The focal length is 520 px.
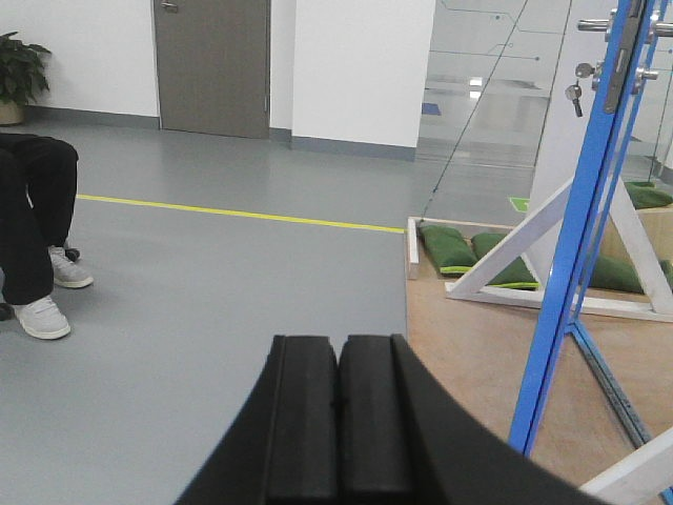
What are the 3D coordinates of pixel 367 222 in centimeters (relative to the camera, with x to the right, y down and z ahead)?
(17.1, -6.1, 277.0)

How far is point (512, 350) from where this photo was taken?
5.682 ft

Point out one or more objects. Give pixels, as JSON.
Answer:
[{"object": "blue door", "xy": [573, 296]}]

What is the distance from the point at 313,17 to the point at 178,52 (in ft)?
3.945

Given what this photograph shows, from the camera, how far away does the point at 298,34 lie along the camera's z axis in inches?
150.08

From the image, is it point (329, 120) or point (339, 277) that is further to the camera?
point (329, 120)

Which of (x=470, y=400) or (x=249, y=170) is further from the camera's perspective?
(x=249, y=170)

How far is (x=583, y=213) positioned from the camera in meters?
0.942

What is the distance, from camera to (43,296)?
1.672m

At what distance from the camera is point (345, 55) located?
150.57 inches

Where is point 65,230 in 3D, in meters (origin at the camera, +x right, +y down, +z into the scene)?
(-1.008, -0.011, 1.938)

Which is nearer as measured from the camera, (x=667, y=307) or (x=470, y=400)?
(x=470, y=400)

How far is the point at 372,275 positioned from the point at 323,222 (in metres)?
0.610

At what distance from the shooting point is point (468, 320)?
188.8 cm

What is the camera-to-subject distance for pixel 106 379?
1501mm

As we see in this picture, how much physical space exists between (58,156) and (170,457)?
1085 millimetres

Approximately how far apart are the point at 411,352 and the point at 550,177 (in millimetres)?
2264

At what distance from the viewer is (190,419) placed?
1376 mm
